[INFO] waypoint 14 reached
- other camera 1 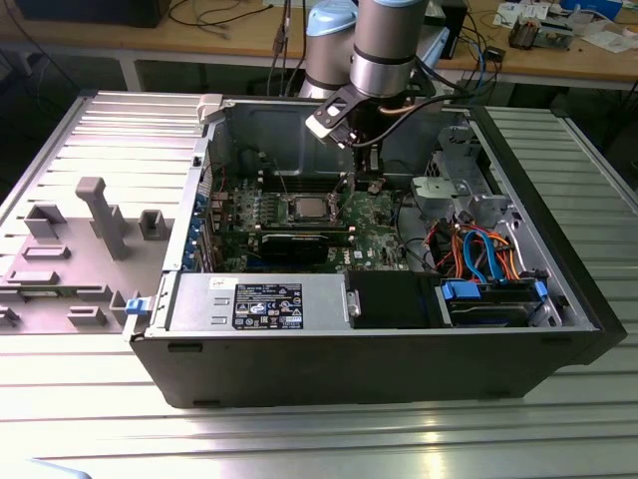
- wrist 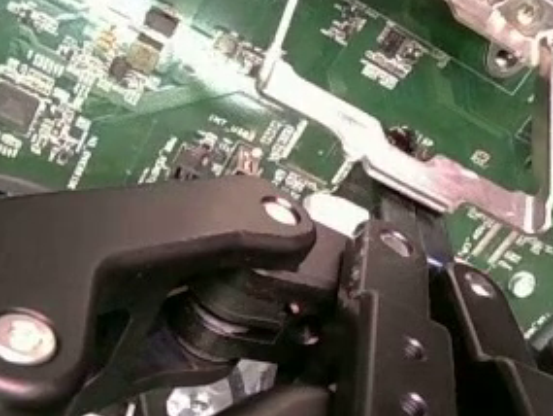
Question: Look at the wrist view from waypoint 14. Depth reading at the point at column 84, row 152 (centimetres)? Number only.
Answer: 20.7

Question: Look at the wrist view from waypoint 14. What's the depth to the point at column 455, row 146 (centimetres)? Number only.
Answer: 20.0

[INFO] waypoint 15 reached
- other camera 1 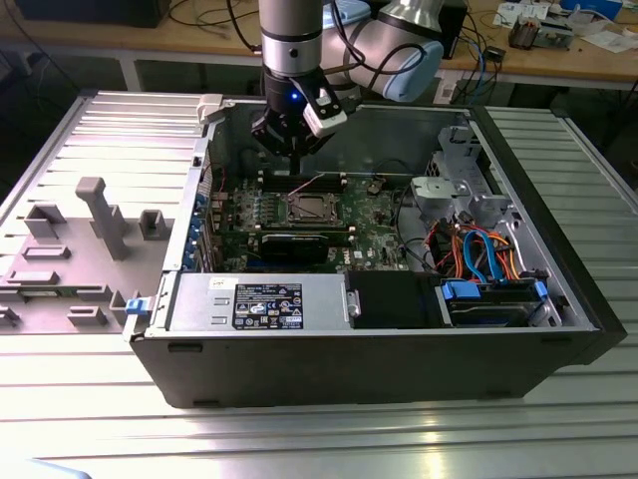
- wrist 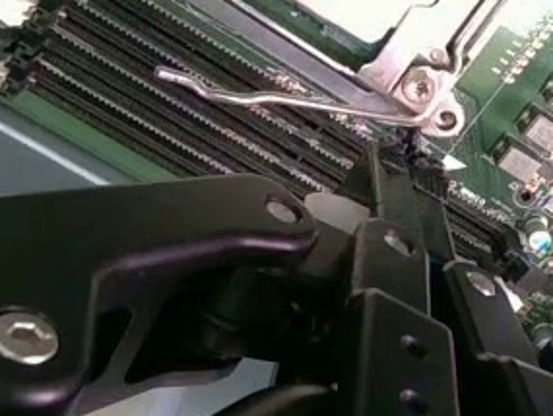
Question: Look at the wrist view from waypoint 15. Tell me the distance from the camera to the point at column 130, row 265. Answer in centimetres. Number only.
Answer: 8.9

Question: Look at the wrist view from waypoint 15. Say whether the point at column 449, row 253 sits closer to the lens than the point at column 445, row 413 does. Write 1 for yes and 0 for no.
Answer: 0

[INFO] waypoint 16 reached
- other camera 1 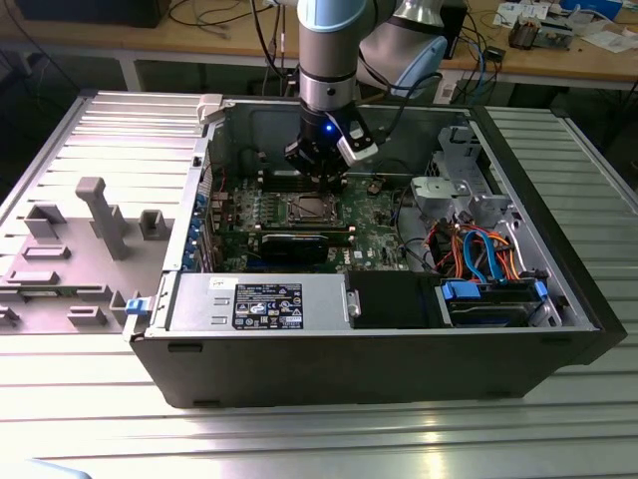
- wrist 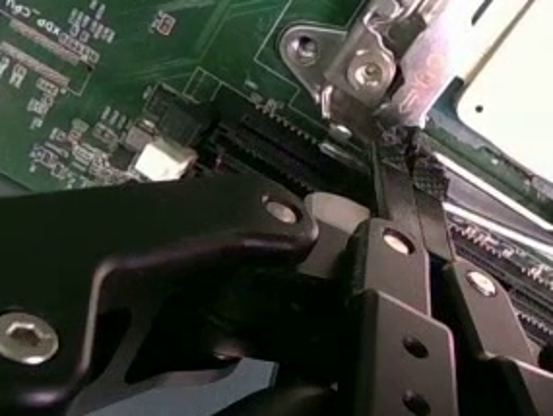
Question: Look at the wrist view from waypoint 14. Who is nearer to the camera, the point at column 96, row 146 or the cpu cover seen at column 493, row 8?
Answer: cpu cover seen at column 493, row 8

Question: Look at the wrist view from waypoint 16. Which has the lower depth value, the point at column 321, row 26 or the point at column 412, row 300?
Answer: point at column 412, row 300

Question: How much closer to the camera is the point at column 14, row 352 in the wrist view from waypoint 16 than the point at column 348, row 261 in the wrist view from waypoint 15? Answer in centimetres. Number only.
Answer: 4.4

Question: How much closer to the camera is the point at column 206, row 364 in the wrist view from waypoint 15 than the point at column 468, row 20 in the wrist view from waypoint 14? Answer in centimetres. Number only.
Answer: 7.0

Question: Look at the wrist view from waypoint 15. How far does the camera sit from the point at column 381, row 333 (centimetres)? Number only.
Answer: 9.2

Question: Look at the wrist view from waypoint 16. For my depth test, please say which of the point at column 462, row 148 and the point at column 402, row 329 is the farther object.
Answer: point at column 462, row 148

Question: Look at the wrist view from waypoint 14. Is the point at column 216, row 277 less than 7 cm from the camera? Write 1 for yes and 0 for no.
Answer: 0

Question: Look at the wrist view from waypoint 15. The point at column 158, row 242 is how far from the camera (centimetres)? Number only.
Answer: 9.4

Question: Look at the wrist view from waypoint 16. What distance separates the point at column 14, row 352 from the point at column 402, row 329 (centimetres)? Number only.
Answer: 4.6

